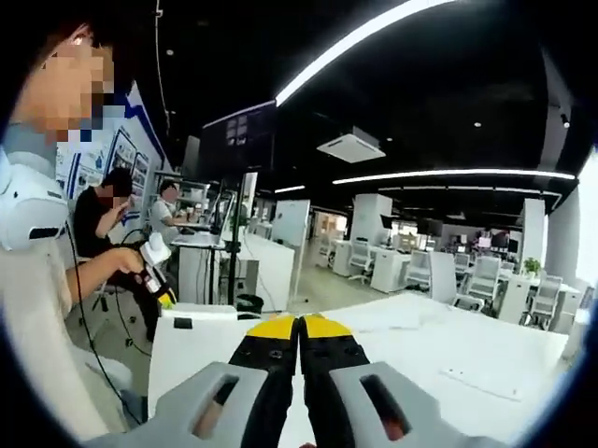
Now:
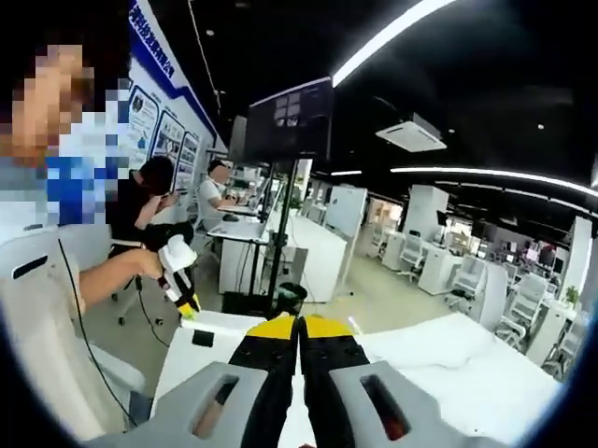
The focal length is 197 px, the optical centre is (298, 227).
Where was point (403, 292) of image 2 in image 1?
[356, 295]
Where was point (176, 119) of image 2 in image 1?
[129, 139]
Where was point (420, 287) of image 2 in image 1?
[373, 287]
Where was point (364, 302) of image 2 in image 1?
[320, 308]
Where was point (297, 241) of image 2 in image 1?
[250, 250]
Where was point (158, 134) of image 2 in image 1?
[113, 154]
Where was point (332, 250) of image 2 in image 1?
[282, 259]
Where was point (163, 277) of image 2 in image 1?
[144, 270]
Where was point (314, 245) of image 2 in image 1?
[264, 255]
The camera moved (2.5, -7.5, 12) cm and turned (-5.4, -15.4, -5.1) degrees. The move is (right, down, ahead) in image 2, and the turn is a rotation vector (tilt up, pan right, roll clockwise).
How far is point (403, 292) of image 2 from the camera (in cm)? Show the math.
Same point in image 1: (356, 295)
Lens distortion: too large to triangulate
Estimated depth ≈ 271.7 cm
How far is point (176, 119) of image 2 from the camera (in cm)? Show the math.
Same point in image 1: (129, 139)
Lens distortion: too large to triangulate
Estimated depth ≈ 212.2 cm
